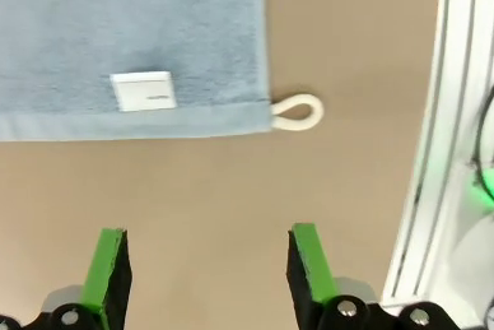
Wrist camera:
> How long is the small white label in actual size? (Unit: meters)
0.04 m
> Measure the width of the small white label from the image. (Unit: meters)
0.02 m
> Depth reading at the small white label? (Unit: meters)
0.27 m
